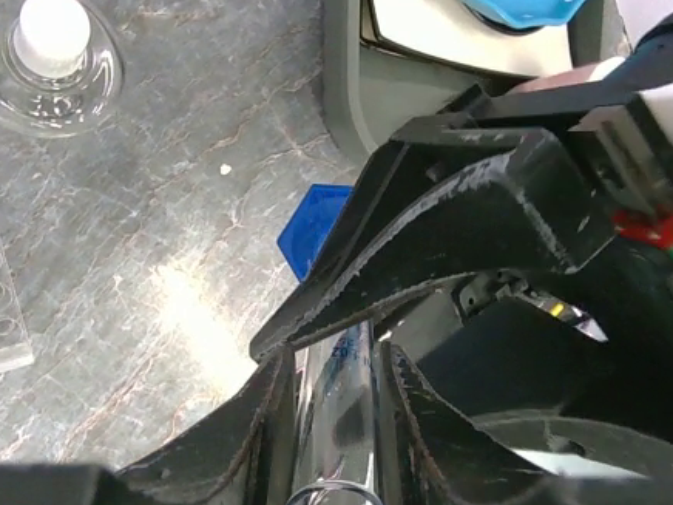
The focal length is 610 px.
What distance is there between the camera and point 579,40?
51.4cm

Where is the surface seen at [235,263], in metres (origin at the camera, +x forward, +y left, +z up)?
(0.405, 0.067, -0.007)

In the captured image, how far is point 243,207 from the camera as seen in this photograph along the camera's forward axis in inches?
16.02

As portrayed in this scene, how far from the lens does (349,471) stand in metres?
0.116

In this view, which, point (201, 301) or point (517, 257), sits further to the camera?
point (201, 301)

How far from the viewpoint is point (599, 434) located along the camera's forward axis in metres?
0.134

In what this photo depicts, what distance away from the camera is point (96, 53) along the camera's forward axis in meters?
0.336

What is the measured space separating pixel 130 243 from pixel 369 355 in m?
0.249

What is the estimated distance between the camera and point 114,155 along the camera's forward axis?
36.2cm

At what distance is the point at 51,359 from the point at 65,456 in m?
0.059

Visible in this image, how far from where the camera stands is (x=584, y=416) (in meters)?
0.134

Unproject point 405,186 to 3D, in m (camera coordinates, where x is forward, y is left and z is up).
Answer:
(0.167, -0.019, 0.018)

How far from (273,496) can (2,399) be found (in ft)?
0.970

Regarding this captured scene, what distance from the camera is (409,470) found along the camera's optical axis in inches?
3.37

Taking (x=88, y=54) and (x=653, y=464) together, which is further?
(x=88, y=54)

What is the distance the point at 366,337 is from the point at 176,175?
0.251 metres

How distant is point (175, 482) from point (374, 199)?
0.117 m

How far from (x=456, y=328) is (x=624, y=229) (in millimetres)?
413

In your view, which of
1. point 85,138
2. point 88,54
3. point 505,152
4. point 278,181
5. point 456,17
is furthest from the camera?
point 456,17

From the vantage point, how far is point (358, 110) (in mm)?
379

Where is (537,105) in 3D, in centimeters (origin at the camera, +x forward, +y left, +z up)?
(13.2, -4.4, 3.2)

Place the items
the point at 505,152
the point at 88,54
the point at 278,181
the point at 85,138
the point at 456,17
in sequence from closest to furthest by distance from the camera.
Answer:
the point at 505,152 < the point at 88,54 < the point at 85,138 < the point at 278,181 < the point at 456,17

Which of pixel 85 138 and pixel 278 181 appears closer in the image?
pixel 85 138
